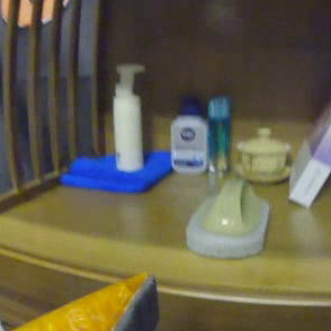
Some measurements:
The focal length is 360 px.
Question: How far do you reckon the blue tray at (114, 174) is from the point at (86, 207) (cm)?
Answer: Approximately 8.6 centimetres.

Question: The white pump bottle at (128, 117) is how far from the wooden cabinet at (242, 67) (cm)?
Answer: Approximately 20.4 centimetres.

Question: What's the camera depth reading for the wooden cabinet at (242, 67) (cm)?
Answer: Approximately 55.1 centimetres.

